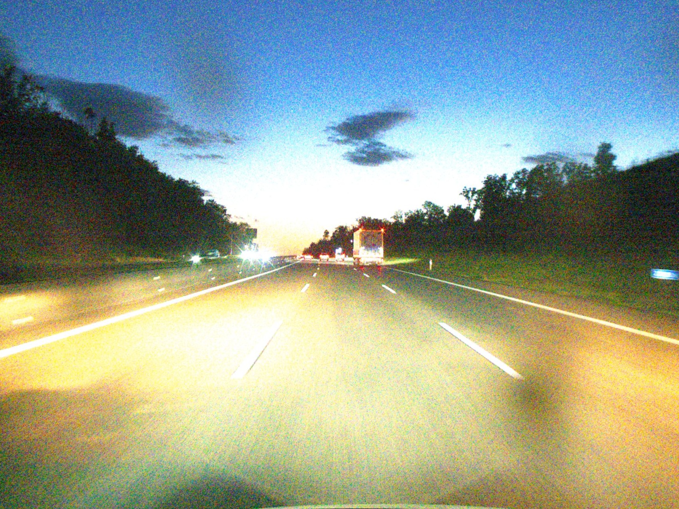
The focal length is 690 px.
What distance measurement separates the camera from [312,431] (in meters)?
5.66

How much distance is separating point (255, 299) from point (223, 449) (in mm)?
14813

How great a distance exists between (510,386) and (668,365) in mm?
2776

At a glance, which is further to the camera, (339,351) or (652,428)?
(339,351)

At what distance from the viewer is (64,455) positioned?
4996mm

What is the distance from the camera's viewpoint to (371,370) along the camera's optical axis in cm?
858

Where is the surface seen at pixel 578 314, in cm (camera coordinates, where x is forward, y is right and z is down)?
(1576, 553, 133)

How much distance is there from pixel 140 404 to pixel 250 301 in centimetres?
1251

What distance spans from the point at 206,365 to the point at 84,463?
4038 mm

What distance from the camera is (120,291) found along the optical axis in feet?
63.9

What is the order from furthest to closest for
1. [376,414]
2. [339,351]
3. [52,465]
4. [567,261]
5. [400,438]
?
1. [567,261]
2. [339,351]
3. [376,414]
4. [400,438]
5. [52,465]

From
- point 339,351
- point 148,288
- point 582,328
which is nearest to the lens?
point 339,351

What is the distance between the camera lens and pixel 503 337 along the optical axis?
38.2 feet

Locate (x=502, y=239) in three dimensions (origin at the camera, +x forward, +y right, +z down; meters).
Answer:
(63.68, 15.24, -1.33)

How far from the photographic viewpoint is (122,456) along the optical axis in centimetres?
497

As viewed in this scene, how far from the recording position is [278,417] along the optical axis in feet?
20.0

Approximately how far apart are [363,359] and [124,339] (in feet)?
14.1

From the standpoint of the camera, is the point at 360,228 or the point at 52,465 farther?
the point at 360,228

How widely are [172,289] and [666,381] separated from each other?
19246 mm

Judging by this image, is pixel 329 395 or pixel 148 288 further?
pixel 148 288

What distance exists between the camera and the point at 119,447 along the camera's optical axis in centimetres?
518

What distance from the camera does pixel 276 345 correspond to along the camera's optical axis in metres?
10.8

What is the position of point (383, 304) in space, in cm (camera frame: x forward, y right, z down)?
(1847, 120, 129)
